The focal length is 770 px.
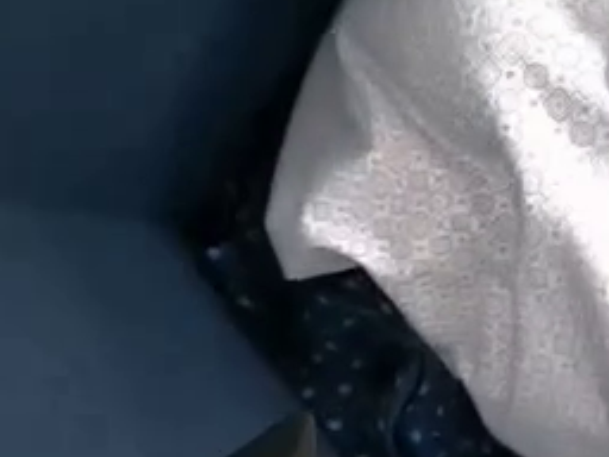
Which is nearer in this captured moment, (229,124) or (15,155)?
(15,155)

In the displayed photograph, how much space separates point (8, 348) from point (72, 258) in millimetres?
57

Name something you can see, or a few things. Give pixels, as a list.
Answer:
- dotted navy cloth (365, 370)

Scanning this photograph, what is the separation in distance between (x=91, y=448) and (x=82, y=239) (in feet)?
0.31

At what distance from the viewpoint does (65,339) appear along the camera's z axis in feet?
0.77

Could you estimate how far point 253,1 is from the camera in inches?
11.68

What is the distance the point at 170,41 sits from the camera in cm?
27.6

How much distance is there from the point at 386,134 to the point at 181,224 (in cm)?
12.0

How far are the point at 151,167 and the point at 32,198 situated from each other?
53mm

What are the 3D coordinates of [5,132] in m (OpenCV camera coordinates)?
(-0.086, -0.027, 0.245)

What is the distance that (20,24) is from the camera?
0.23 meters

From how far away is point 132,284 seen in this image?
0.29 meters

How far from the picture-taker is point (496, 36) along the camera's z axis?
23.7 centimetres

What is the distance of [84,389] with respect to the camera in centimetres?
22.6

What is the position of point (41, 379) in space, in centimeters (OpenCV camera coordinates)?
(-7.0, 4.1, 21.7)

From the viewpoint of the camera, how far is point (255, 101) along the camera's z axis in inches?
13.39

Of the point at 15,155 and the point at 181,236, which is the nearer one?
the point at 15,155
